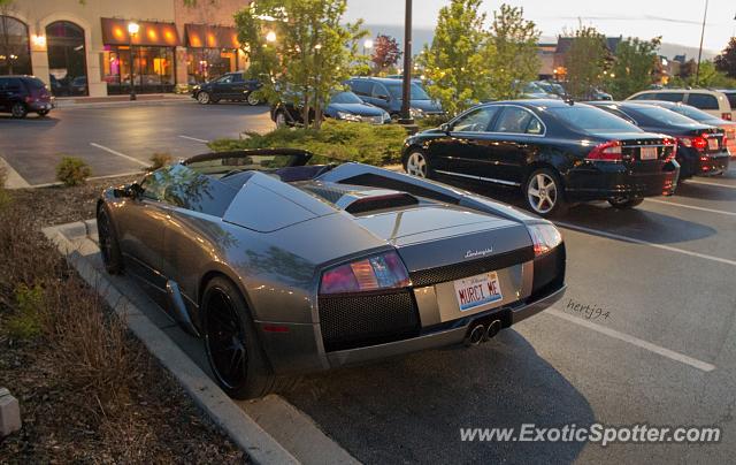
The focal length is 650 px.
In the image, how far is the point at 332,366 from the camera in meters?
3.35

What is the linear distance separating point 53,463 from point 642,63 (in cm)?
3190

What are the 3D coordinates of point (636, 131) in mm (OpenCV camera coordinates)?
(3598, -1348, 8766)

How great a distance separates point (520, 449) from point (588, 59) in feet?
92.5

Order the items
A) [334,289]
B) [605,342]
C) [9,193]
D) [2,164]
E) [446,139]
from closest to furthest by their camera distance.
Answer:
[334,289]
[605,342]
[9,193]
[446,139]
[2,164]

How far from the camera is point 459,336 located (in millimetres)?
3527

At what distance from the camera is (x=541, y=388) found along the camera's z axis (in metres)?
4.02

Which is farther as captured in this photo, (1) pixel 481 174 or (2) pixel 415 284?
(1) pixel 481 174

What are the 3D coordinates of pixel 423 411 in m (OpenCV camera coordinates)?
(0.32, 1.02, 3.73)

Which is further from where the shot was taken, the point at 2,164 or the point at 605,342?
the point at 2,164

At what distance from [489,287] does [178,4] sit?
135 feet

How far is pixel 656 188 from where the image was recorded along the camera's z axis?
8.44m

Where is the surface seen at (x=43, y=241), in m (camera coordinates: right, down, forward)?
(-3.08, 0.08, 6.20)

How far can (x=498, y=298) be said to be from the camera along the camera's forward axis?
147 inches

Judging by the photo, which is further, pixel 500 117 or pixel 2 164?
pixel 2 164

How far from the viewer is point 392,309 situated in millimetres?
3355

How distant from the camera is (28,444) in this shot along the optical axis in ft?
10.0

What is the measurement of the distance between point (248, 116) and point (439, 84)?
1233cm

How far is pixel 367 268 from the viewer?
331 cm

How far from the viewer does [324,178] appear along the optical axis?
464 centimetres

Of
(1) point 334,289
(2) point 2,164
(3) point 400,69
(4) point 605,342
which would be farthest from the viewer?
(3) point 400,69

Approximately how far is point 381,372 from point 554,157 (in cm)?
540

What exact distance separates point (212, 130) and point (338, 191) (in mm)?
17246
